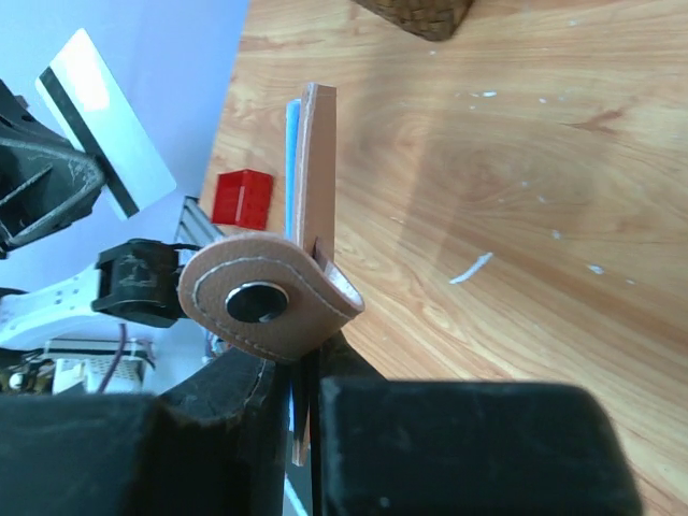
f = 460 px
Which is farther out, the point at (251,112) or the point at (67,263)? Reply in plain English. Probably the point at (67,263).
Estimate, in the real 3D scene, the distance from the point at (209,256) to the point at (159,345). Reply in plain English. Approximately 81.7 cm.
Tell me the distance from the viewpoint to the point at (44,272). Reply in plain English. 71.8 cm from the camera.
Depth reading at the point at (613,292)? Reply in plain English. About 20.9 cm from the camera.
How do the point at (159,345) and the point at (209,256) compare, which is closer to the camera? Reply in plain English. The point at (209,256) is closer.
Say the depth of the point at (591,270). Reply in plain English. It's roughly 21.8 cm from the lens.
